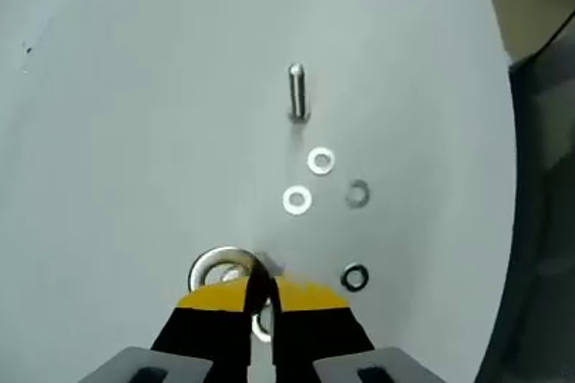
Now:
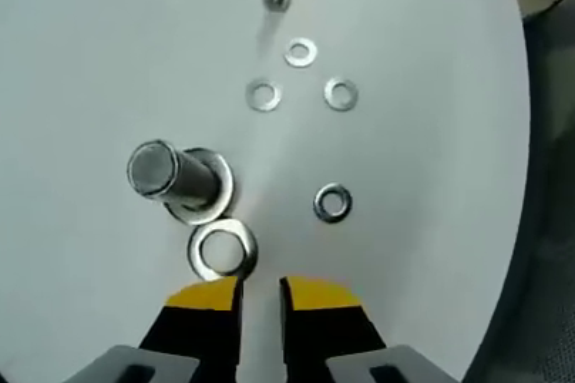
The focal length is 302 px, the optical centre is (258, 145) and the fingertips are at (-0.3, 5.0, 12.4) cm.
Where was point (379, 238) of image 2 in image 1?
[389, 297]
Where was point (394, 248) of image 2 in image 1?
[402, 303]
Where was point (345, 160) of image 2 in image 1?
[362, 244]
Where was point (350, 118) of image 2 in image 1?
[366, 212]
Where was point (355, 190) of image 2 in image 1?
[371, 265]
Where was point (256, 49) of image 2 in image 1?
[285, 160]
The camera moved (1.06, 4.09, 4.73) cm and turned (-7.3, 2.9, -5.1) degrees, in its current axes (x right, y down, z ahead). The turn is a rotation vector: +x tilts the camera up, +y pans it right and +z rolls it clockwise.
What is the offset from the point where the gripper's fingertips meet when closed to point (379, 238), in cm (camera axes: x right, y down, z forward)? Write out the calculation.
In image 1: (389, 297)
Lens distortion: too large to triangulate
Estimated depth ≈ 14.2 cm
Right of the camera ≈ 6.2 cm
Down from the camera ≈ 4.8 cm
From the fingertips = (right, down, depth) - fingertips = (6.2, 4.8, 14.2) - (-0.3, 5.0, 12.4) = (6.5, -0.2, 1.8) cm
Between the fingers? no
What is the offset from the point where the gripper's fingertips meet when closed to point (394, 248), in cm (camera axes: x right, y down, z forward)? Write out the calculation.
In image 1: (402, 303)
Lens distortion: too large to triangulate
Estimated depth ≈ 14.0 cm
Right of the camera ≈ 7.1 cm
Down from the camera ≈ 5.4 cm
From the fingertips = (right, down, depth) - fingertips = (7.1, 5.4, 14.0) - (-0.3, 5.0, 12.4) = (7.4, 0.4, 1.6) cm
Between the fingers? no
